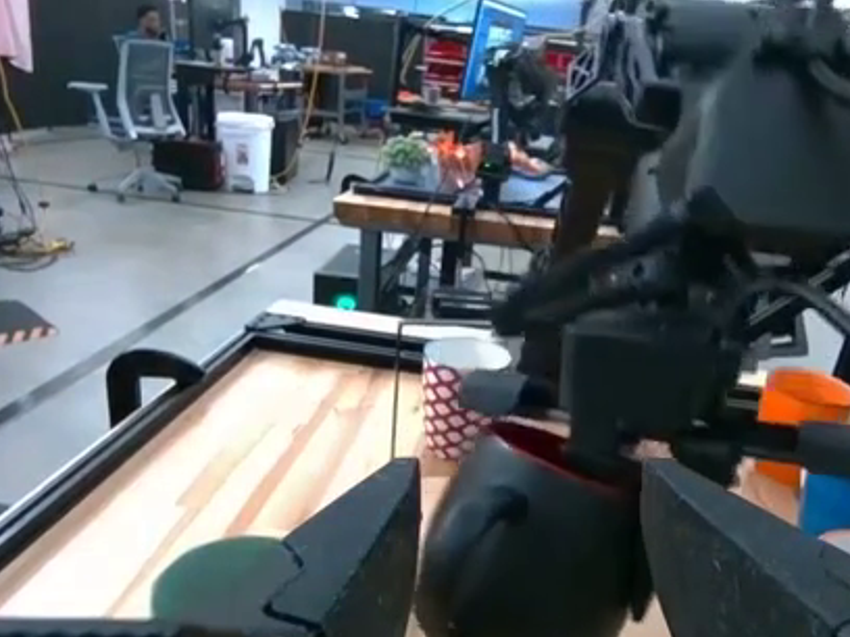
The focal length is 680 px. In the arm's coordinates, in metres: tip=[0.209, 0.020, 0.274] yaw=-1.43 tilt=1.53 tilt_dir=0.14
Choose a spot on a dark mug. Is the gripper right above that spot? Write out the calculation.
Dark mug: pixel (532, 544)
Spot straight below the gripper: below the image
Offset right in the image ≈ 0.022 m
Offset up in the image ≈ 0.143 m
Image right, in the arm's axes = (cos(yaw), sin(yaw)) = (cos(-1.43), sin(-1.43)) = (0.140, -0.990)
Image up, in the arm's axes = (-sin(yaw), cos(yaw)) = (0.990, 0.140)
Move = offset right × image right + offset up × image up = 0.022 × (0.140, -0.990) + 0.143 × (0.990, 0.140) = (0.145, -0.002) m
Target = tip + move = (0.209, 0.020) + (0.145, -0.002) = (0.354, 0.018) m
Distance to move = √(0.145² + (-0.002)²) = 0.145 m
Lined up (within 0.02 m)? 0.145 ≥ 0.02, so no
